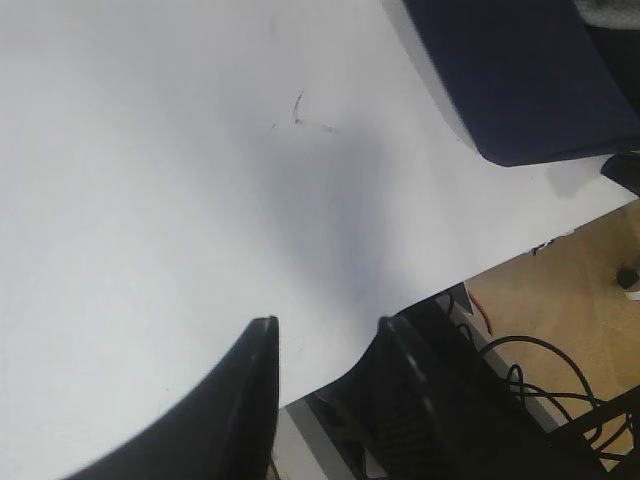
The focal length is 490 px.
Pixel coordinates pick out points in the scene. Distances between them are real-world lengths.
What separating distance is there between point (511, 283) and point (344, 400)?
2.262 ft

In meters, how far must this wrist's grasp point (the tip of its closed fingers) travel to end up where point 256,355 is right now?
0.030

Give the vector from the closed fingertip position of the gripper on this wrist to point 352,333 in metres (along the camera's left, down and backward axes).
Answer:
(-0.019, 0.040, -0.218)

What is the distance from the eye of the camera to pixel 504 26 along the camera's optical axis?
0.801ft

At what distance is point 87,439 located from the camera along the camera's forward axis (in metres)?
0.301

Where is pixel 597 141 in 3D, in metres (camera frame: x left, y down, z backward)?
(-0.132, -0.039, -0.236)

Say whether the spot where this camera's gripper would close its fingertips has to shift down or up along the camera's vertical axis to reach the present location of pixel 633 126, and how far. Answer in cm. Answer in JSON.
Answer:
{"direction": "up", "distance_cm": 7.7}

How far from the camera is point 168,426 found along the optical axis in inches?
2.87

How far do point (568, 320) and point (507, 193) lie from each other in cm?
112.7

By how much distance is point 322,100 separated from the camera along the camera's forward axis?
0.310 m

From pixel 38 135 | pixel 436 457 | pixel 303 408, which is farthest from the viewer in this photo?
pixel 303 408

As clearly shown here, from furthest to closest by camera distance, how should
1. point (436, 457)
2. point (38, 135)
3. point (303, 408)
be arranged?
point (303, 408) > point (38, 135) > point (436, 457)

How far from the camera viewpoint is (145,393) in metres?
0.307

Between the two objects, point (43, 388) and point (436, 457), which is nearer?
point (436, 457)

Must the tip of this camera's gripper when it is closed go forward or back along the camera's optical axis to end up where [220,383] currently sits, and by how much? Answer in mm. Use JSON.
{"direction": "back", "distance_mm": 34}

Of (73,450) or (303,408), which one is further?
(303,408)

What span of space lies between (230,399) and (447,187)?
0.943 feet

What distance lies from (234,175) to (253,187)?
0.014 meters

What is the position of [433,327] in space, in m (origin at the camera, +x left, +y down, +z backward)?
(-0.194, 0.178, -0.845)

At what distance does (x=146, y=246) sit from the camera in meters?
0.297

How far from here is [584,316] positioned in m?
1.330

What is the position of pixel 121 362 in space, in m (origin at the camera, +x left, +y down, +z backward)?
(0.121, 0.084, -0.301)

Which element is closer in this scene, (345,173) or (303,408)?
(345,173)

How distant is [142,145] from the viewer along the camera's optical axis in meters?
0.289

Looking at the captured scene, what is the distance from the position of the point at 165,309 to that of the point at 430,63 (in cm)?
23.3

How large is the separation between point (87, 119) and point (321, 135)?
0.448 feet

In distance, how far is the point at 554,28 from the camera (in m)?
0.216
